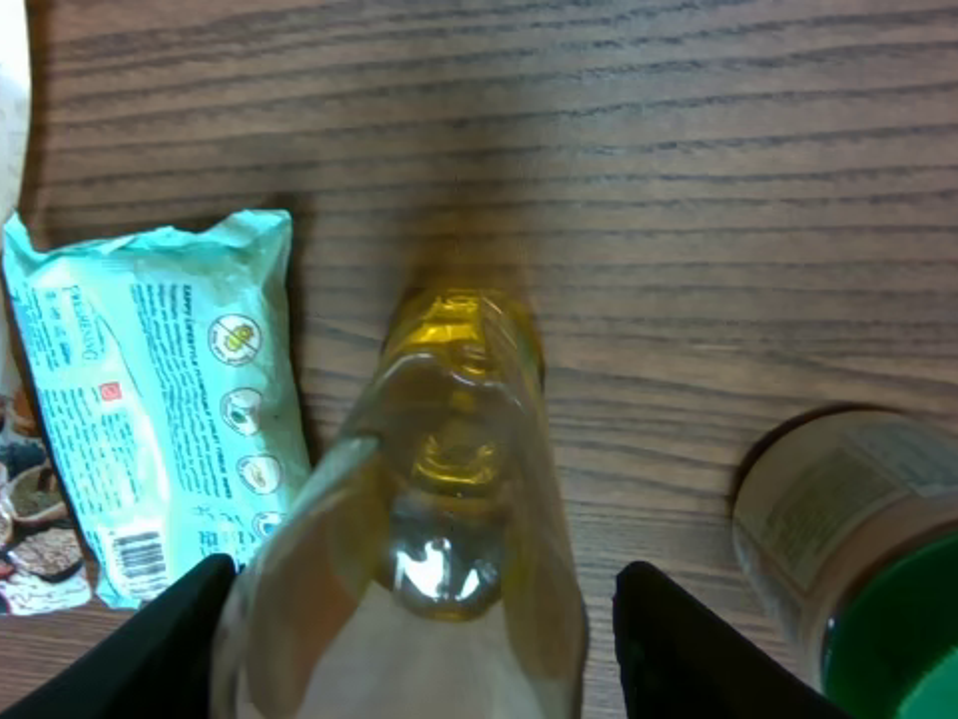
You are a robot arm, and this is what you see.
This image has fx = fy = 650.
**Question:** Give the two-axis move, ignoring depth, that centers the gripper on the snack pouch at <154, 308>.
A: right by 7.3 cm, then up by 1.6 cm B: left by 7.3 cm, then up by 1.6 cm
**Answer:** B: left by 7.3 cm, then up by 1.6 cm

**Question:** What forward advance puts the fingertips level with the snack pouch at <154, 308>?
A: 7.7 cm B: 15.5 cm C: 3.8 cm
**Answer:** A: 7.7 cm

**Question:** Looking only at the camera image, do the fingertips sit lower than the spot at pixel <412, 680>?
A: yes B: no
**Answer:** B: no

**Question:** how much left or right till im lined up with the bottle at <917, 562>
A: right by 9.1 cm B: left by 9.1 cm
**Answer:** A: right by 9.1 cm

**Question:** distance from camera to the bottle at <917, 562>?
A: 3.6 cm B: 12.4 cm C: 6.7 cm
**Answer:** B: 12.4 cm

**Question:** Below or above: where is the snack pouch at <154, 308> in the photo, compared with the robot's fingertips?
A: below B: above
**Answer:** B: above

